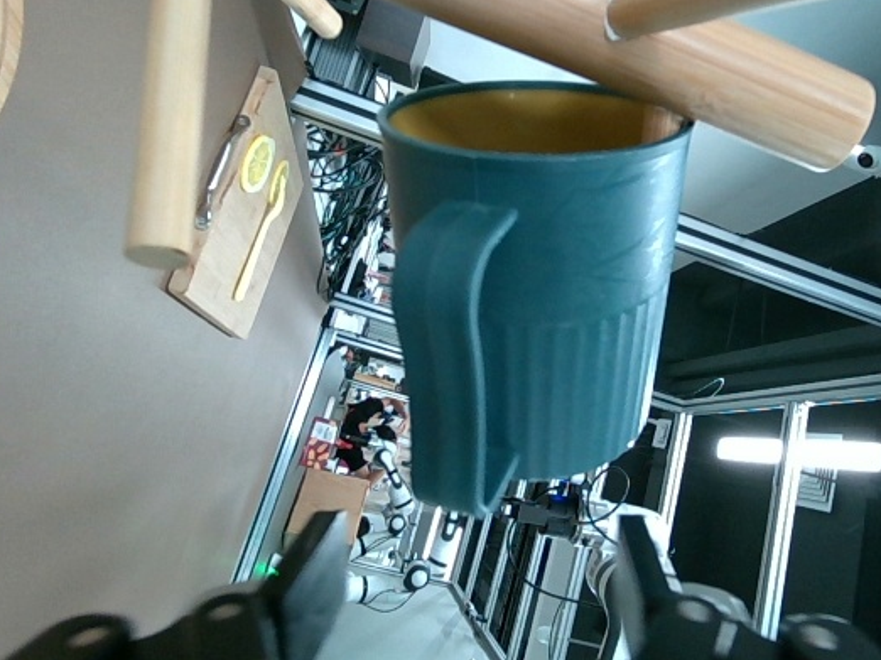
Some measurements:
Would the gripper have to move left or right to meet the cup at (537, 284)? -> right
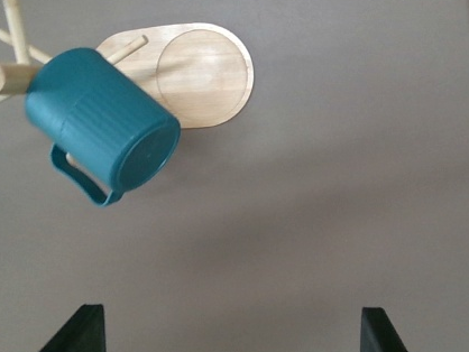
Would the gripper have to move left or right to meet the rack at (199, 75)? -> left
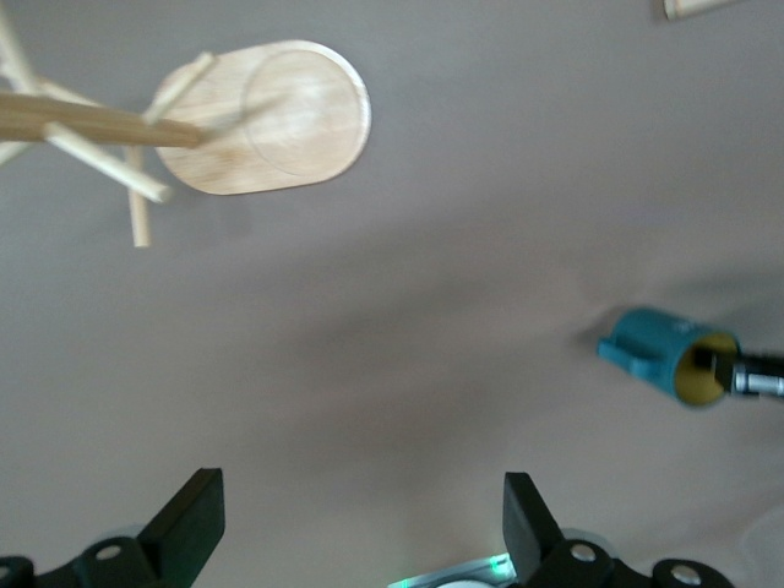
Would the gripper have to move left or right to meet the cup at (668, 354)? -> right
